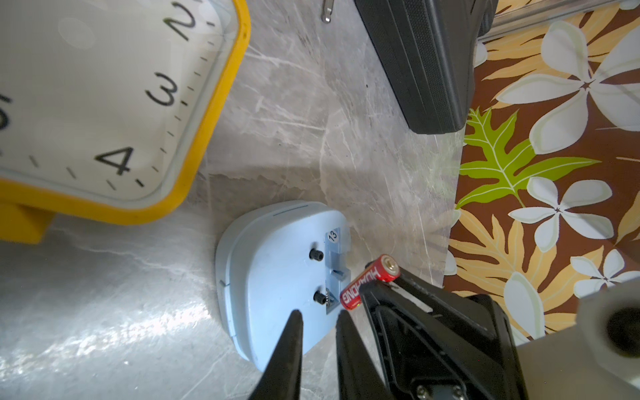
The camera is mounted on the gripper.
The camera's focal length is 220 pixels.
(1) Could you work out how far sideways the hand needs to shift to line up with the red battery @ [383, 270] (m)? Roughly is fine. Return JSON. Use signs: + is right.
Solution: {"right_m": 0.04}
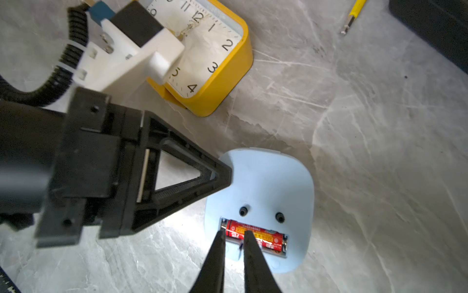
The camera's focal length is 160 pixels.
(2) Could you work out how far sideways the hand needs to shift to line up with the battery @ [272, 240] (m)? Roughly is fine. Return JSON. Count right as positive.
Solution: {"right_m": 0.03}
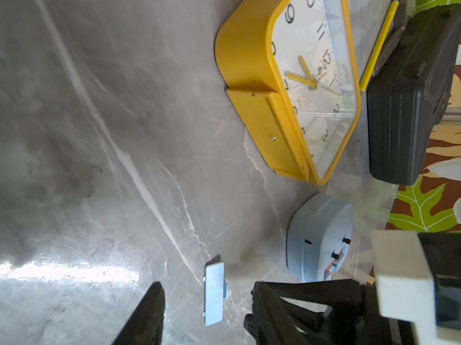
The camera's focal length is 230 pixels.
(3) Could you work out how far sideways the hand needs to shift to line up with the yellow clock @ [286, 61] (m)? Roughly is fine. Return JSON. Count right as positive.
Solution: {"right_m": 0.05}
